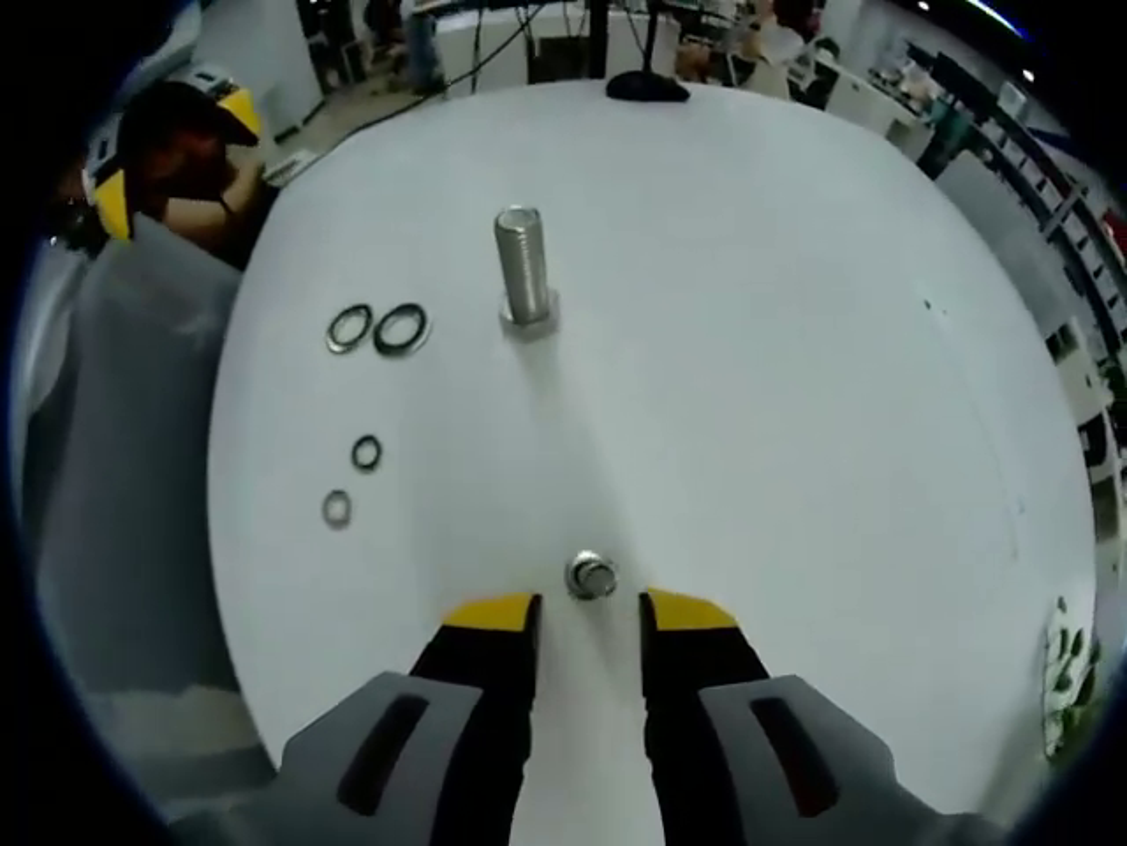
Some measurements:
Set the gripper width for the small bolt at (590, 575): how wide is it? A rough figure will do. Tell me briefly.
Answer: The real-world width of the small bolt at (590, 575) is close to 2 centimeters.
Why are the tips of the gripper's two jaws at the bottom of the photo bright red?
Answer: The tips of the jaws are not red; they are yellow and black.
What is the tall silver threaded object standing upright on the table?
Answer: It is a large metal bolt standing on its head.
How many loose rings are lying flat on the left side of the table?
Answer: There are four loose rings on the left side of the table.
